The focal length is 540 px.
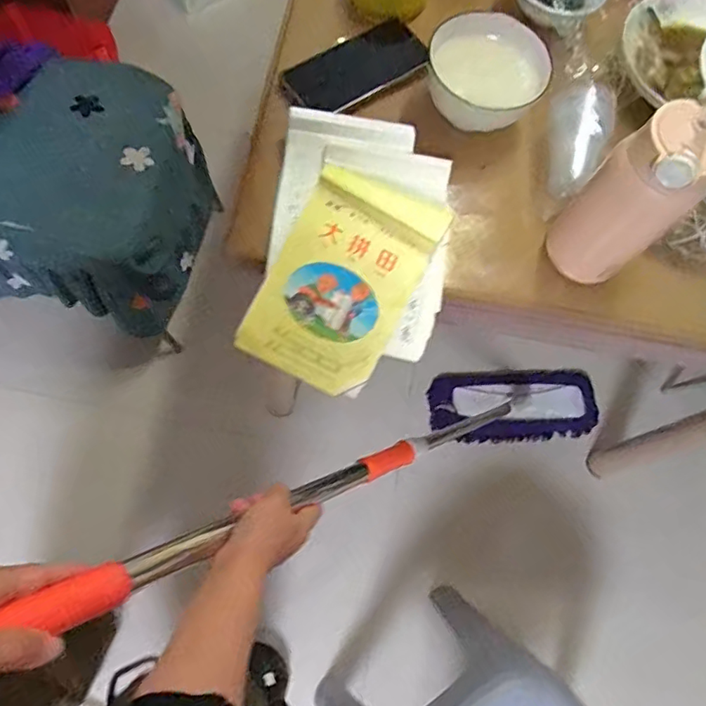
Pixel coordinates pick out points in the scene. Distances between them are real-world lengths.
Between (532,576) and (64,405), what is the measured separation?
115.1cm

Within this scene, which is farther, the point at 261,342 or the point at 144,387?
the point at 144,387

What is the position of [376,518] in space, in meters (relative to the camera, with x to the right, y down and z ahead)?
(0.052, 0.358, 1.173)

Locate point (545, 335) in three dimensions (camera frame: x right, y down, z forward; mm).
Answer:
(446, -40, 1266)

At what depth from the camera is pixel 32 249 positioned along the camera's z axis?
0.930 meters

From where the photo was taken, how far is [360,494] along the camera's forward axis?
1.180 metres

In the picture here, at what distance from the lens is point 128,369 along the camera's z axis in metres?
1.274

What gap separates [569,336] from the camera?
1.270 meters

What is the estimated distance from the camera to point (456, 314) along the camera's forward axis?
1.215 m

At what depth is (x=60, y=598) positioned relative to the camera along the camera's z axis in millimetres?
340

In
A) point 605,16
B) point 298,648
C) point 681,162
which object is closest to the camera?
point 681,162

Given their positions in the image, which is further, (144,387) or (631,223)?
(144,387)

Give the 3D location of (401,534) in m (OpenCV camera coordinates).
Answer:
(0.106, 0.397, 1.187)

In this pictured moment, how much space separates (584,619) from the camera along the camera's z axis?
122.0cm

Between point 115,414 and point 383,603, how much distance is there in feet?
2.414

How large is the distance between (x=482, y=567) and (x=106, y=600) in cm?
106.2

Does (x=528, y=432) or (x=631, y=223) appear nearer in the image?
(x=631, y=223)

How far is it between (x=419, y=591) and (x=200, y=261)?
0.871m

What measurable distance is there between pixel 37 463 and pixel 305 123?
3.369 ft

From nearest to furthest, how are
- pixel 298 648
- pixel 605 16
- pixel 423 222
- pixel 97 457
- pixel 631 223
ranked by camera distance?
pixel 631 223 < pixel 423 222 < pixel 605 16 < pixel 298 648 < pixel 97 457

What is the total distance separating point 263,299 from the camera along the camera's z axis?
0.518 metres

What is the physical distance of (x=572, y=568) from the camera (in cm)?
124.4

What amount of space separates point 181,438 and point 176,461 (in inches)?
2.04
